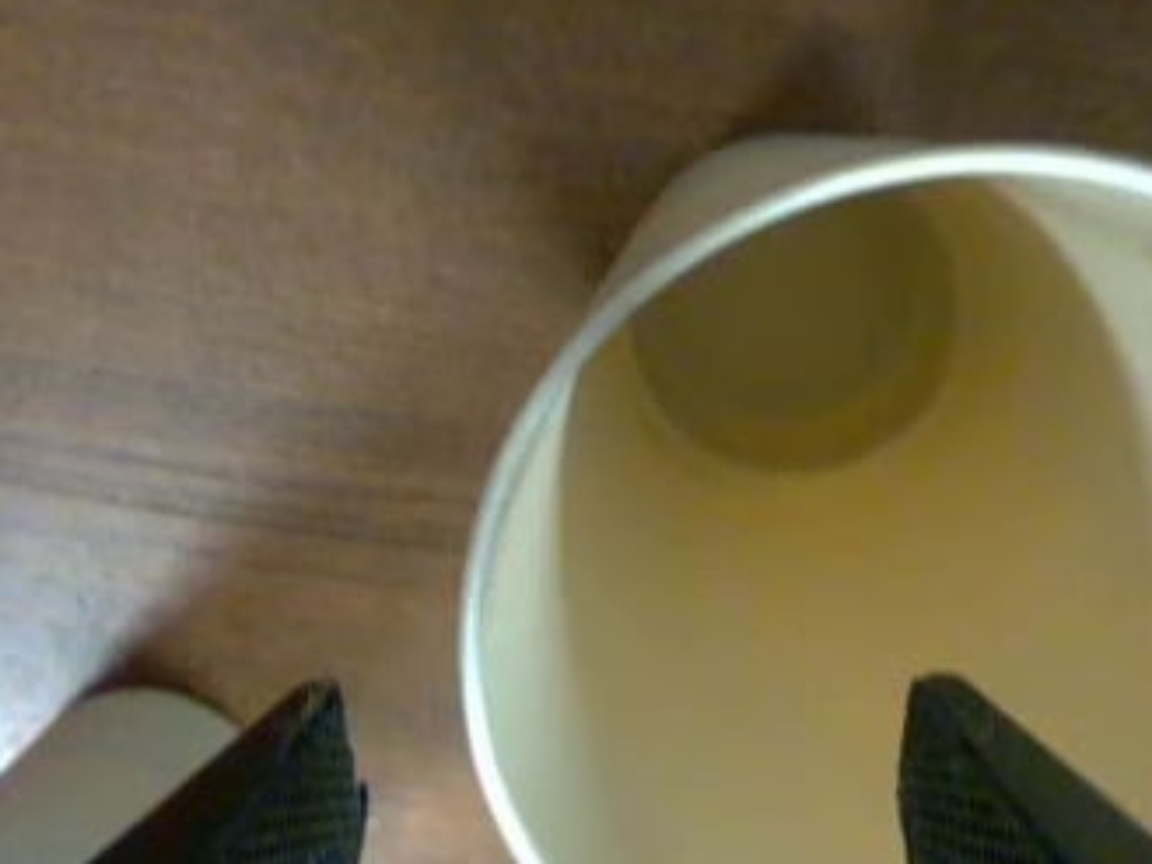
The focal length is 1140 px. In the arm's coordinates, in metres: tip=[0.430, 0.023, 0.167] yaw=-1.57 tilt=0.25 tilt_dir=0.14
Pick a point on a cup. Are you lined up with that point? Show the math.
Cup: at (982, 418)
Going straight down, the gripper lands at: (665, 323)
Error right in the picture ≈ 0.063 m
Error up in the picture ≈ -0.009 m
Picture right, in the arm's axes = (cos(yaw), sin(yaw)) = (cos(-1.57), sin(-1.57)) = (0.001, -1.000)
Picture up, in the arm's axes = (-sin(yaw), cos(yaw)) = (1.000, 0.001)
Move = error right × picture right + error up × picture up = 0.063 × (0.001, -1.000) + (-0.009) × (1.000, 0.001) = (-0.009, -0.063) m
New position = tip + move = (0.430, 0.023) + (-0.009, -0.063) = (0.421, -0.040) m
Distance to move = √((-0.009)² + (-0.063)²) = 0.064 m
Lined up (within 0.02 m)? 0.064 ≥ 0.02, so no
